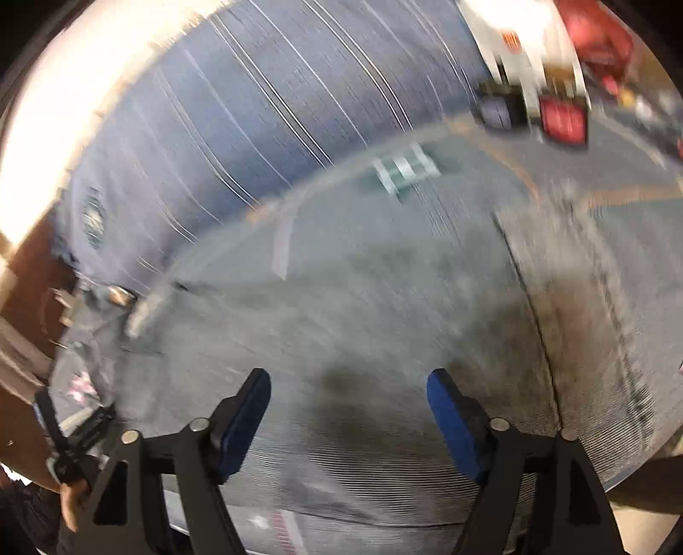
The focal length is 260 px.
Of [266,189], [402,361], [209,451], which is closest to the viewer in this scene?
[209,451]

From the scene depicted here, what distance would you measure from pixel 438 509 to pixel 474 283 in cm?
13.3

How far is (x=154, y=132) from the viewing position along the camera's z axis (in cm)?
33.2

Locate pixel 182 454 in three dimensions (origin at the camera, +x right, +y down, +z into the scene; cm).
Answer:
(-4.8, 4.5, 5.6)

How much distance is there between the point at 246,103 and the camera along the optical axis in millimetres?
326

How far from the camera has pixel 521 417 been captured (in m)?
0.10

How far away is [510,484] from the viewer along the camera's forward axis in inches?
1.76

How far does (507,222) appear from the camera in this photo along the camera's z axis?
15.5 cm

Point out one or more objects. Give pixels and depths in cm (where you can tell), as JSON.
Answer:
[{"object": "hem band", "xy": [585, 323]}, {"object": "jeans", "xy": [383, 341], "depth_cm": 16.0}]

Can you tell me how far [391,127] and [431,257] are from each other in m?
0.33

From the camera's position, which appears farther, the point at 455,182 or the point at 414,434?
the point at 455,182

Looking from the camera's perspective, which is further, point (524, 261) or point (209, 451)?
point (524, 261)

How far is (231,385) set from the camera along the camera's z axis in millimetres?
203

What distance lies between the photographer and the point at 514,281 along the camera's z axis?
13.5cm

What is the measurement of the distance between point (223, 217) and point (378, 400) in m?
0.46

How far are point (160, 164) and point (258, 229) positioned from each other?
313mm

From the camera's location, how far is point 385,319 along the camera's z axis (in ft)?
0.54

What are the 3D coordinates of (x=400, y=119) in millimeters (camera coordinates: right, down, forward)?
(92, -301, 358)
